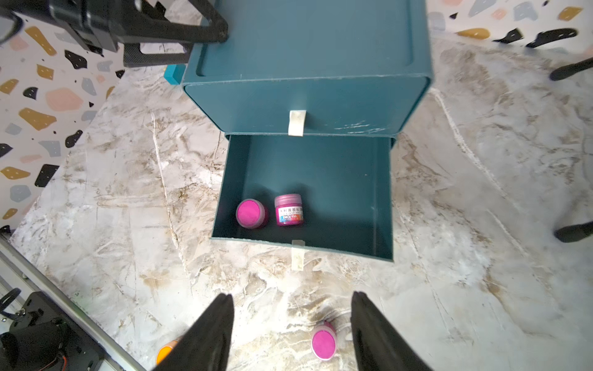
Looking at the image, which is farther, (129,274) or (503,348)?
(129,274)

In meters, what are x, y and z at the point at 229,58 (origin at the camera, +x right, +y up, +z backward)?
(-0.052, 0.097, -0.172)

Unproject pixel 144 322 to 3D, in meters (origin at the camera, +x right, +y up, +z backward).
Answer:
(-0.247, -0.214, -0.346)

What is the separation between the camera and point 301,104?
175 millimetres

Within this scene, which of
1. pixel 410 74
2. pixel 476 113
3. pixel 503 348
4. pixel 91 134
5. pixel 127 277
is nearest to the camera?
pixel 410 74

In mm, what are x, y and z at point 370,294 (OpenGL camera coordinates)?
(114, -149, -300)

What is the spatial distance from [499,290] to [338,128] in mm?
304

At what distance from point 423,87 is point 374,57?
0.040 m

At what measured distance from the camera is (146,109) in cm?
47.9

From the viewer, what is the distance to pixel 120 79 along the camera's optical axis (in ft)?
1.721

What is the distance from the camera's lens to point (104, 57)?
0.535 meters

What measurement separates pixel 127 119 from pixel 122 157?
91 millimetres

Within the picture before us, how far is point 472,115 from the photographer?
34.7 centimetres

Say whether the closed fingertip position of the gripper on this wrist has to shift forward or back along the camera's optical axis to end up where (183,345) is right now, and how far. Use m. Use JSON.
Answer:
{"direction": "back", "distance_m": 0.031}

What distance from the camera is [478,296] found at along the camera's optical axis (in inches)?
10.94

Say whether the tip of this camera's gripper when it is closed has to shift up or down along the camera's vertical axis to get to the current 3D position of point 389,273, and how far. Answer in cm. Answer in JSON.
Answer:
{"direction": "down", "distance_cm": 7.0}

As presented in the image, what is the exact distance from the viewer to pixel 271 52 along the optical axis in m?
0.168

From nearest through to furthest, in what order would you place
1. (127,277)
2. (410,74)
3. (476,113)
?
(410,74) → (476,113) → (127,277)

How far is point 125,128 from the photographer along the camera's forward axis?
474mm

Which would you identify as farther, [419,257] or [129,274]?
[129,274]

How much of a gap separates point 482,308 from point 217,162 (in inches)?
18.11

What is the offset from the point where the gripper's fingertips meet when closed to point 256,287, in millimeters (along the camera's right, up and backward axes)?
(-58, -103, -235)

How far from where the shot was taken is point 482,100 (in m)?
0.350

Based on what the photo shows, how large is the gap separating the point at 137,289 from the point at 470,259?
1.745 feet

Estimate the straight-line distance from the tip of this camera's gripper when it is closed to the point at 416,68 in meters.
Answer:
0.152

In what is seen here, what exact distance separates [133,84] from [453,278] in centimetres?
74.4

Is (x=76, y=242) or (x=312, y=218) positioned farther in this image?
(x=76, y=242)
